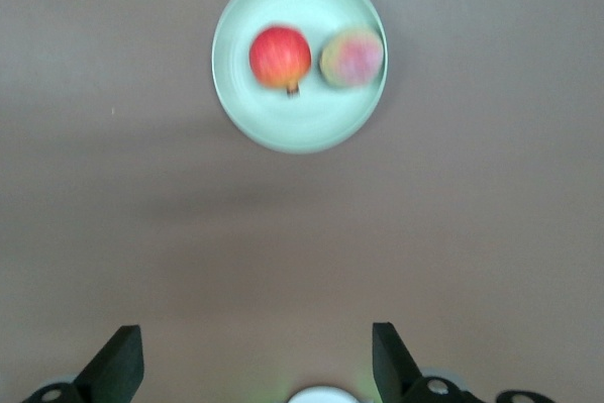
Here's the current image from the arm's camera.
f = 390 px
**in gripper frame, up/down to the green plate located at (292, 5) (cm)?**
25.1 centimeters up.

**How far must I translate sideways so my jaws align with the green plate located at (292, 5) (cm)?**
2.6 centimeters to the right.

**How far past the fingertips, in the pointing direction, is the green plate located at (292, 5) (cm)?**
Around 36.3 centimeters.

